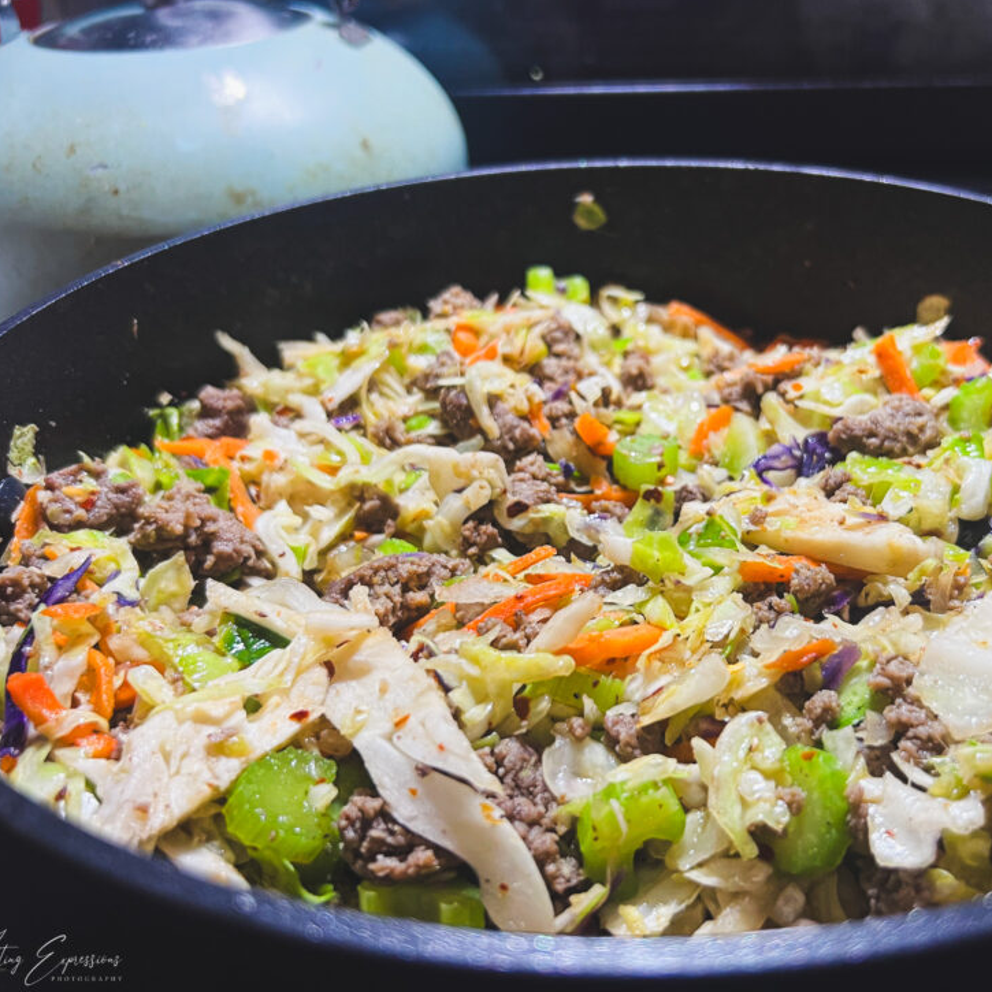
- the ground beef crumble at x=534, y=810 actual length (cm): 2.8
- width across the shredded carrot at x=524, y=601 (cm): 0.4
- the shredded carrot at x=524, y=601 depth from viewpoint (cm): 29.6
